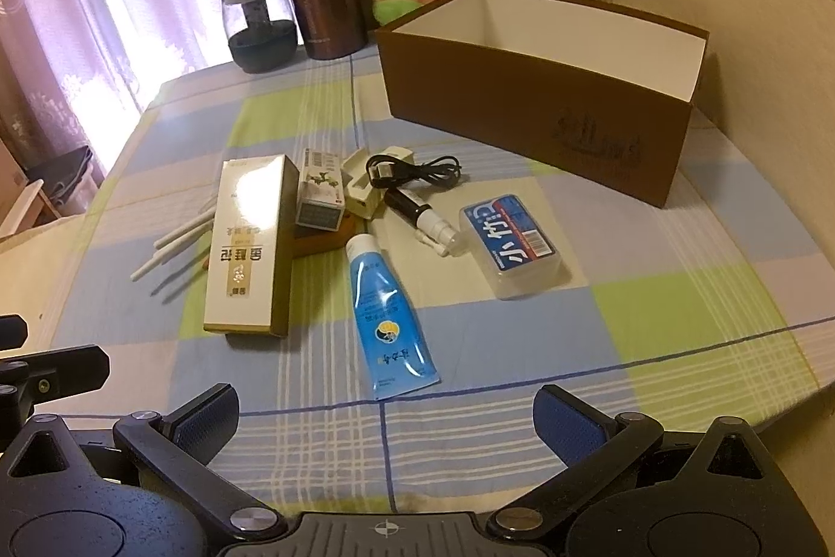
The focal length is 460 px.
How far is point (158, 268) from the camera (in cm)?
42.6
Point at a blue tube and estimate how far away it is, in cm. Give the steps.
Position in the image: (395, 351)
Opposite edges: (356, 321), (409, 305)
Span in the image = √((409 - 356)² + (321 - 305)²) = 55 px
Actual span ≈ 4.2 cm
Depth = focal length · actual span / span in the image = 460 · 4.2 / 55 = 35.1 cm
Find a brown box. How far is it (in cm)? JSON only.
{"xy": [580, 86], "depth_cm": 34.3}
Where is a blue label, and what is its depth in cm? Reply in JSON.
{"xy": [513, 239], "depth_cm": 33.7}
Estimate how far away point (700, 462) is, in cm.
6.2
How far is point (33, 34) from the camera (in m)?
1.203
